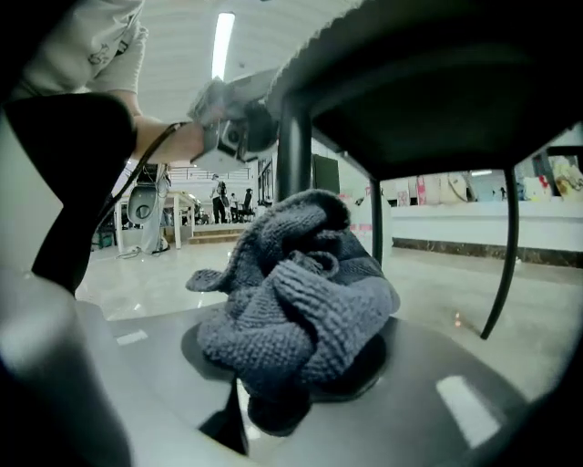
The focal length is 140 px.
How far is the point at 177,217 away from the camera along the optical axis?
5.071 feet

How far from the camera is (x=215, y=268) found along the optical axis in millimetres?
837

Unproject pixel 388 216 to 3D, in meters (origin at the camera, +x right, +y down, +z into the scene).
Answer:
(0.772, -0.117, 0.941)

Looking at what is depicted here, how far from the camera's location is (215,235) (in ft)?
7.365

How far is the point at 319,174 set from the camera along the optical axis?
151.8cm

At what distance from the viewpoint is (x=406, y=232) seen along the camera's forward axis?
3.578 feet

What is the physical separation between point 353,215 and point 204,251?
1.610m

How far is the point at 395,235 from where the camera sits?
3.935 feet

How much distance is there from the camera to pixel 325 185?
5.100ft

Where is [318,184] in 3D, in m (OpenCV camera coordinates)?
(0.328, -0.539, 1.519)

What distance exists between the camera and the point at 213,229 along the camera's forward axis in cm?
237.9

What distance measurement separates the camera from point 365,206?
40.38 inches

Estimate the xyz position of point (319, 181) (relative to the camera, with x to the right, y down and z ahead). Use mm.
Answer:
(340, -573, 1521)
